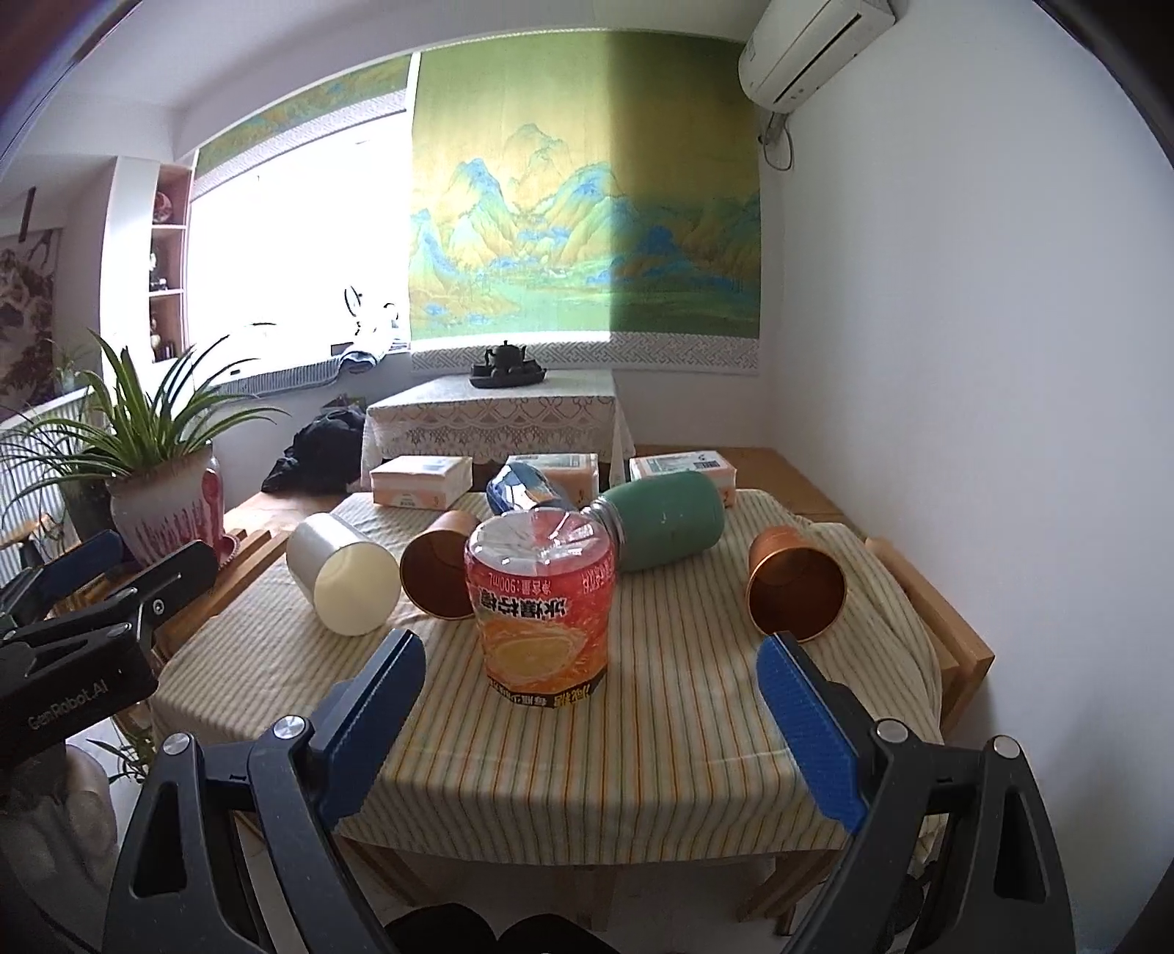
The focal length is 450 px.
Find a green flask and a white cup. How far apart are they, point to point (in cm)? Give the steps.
Green flask: pixel (661, 518), depth: about 37.0 cm
White cup: pixel (342, 580), depth: about 28.6 cm
Gap in the image plane: about 24.0 cm
Depth gap = 37.0 - 28.6 = 8.4 cm
Straight-line distance = sqrt(gap in the image plane^2 + depth gap^2) = sqrt(24.0^2 + 8.4^2) = 25.4 cm
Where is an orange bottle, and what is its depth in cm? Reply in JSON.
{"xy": [540, 599], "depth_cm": 22.0}
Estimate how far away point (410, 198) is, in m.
1.501
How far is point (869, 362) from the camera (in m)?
1.064
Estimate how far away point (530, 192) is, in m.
1.503
